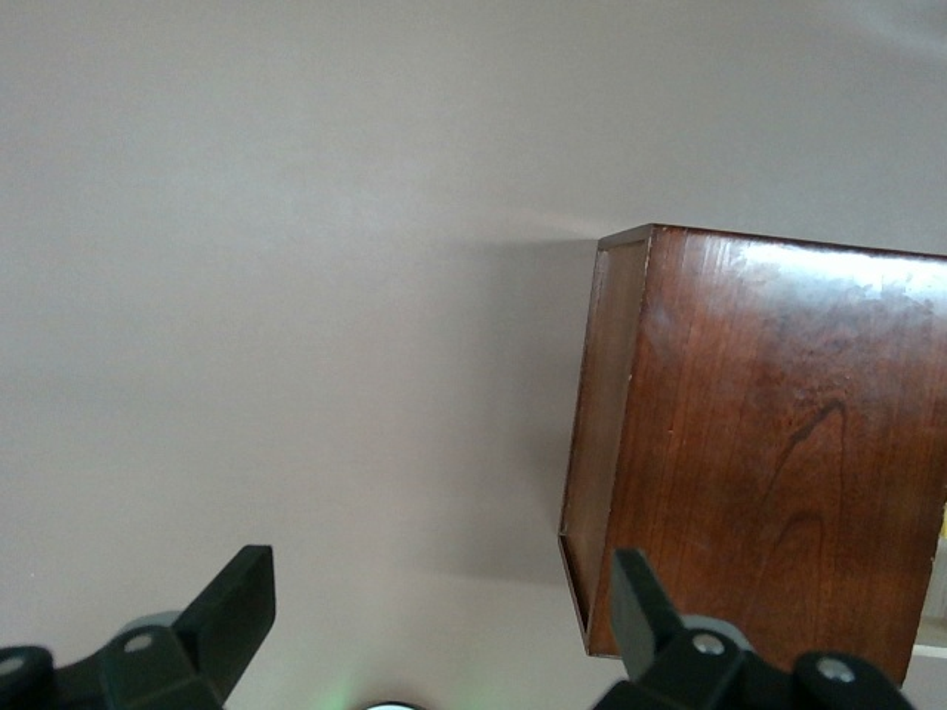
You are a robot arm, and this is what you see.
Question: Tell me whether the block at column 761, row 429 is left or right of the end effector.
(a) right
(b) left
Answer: a

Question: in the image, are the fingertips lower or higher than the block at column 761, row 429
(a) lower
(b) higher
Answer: a

